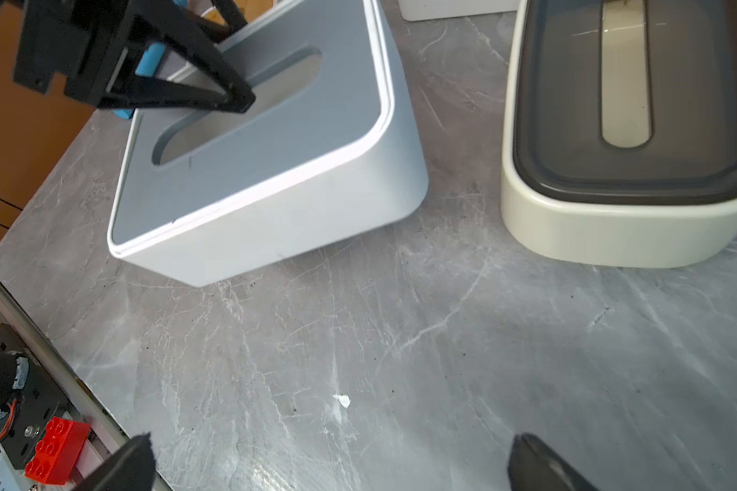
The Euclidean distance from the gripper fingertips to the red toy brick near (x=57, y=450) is 14 in.
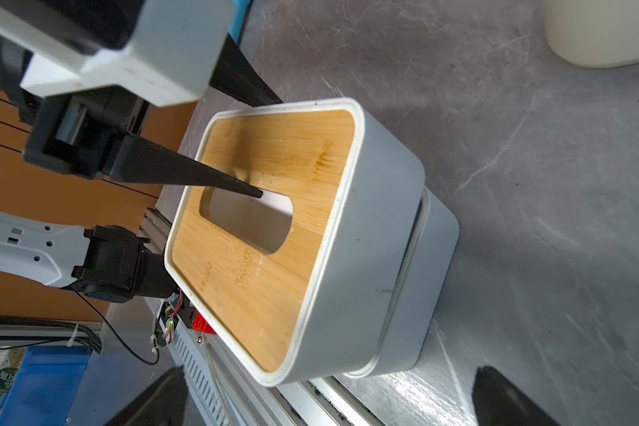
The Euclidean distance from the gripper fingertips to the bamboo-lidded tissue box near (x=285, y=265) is 2 in.
